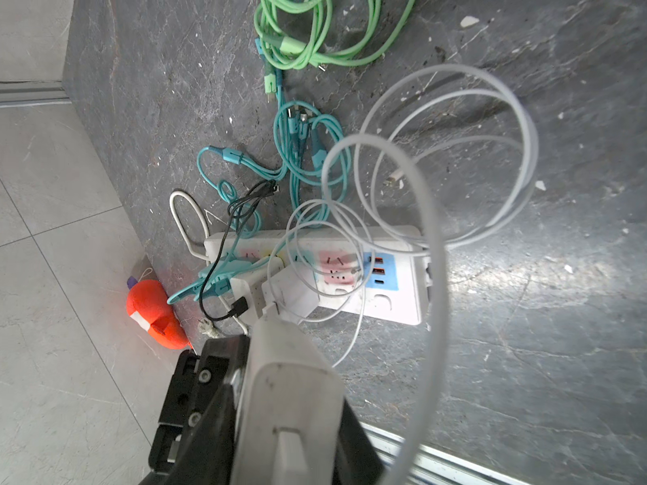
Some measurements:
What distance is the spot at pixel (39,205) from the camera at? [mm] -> About 530 mm.
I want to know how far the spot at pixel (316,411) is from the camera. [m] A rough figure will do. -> Approximately 0.07 m.
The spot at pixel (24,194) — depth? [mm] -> 513 mm, roughly.
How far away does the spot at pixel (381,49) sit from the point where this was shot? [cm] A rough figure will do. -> Around 20 cm.
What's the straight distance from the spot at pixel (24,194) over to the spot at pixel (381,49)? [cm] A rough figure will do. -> The distance is about 77 cm.
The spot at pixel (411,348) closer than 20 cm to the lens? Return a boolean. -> False
